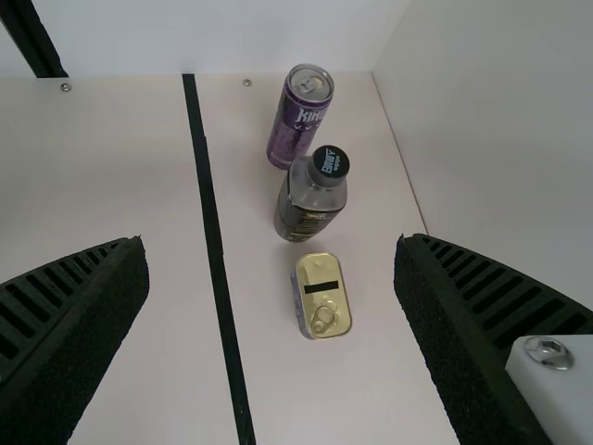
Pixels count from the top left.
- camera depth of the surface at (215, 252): 47cm
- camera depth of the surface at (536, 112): 36cm
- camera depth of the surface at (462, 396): 7cm
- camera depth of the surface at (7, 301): 8cm
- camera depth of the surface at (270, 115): 56cm
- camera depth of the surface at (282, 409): 42cm
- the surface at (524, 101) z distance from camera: 37cm
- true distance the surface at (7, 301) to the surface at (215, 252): 39cm
